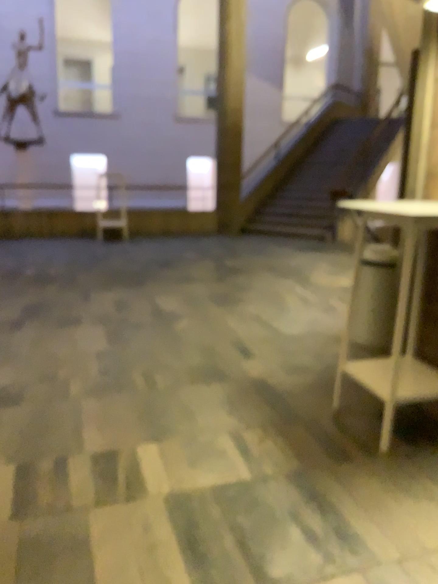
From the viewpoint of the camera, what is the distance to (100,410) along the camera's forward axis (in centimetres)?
283

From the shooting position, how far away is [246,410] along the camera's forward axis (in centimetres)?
288

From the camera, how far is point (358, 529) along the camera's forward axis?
1.94 m

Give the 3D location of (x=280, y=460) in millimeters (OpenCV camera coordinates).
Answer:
(300, 841, 2381)

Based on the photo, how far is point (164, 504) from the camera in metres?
2.05

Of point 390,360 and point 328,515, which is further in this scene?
point 390,360

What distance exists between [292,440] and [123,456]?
0.86m

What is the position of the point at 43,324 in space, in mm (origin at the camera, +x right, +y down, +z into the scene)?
(-1514, 333, 4301)

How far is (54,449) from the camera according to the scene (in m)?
2.43

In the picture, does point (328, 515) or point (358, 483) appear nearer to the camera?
point (328, 515)

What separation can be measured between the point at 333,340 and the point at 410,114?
1892 millimetres

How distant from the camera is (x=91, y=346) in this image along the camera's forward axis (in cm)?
380

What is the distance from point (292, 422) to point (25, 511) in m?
1.41

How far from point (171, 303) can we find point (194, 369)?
5.13 ft

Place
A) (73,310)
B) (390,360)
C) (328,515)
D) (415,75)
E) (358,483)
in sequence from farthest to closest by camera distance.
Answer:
(73,310)
(415,75)
(390,360)
(358,483)
(328,515)

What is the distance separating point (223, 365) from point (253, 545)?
1.75 m

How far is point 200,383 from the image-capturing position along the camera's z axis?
3234 mm

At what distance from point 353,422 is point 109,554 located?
1.51 metres

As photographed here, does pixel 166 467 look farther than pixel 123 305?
No

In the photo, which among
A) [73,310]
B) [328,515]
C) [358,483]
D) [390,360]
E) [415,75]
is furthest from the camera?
[73,310]

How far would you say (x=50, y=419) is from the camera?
8.90ft

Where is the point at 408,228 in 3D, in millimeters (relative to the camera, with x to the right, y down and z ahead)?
(892, -269, 2326)

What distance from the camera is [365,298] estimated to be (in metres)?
3.74
